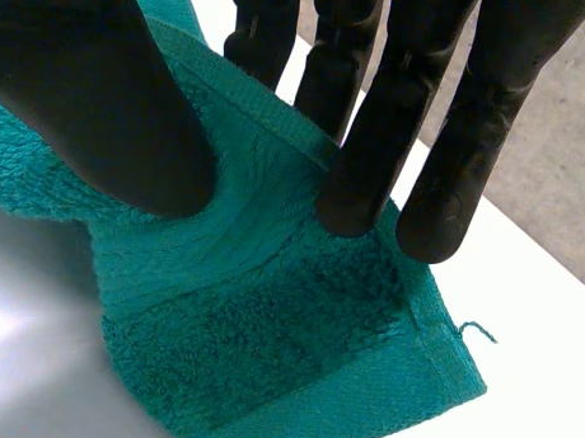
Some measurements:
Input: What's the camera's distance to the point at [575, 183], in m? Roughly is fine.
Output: That's 0.61 m.
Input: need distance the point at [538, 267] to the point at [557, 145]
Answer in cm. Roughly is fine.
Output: Straight line: 15 cm.
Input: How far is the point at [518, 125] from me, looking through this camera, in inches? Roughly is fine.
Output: Somewhere near 25 in.
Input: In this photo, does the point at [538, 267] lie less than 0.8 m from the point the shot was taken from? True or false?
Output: True
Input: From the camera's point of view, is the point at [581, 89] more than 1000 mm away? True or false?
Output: False
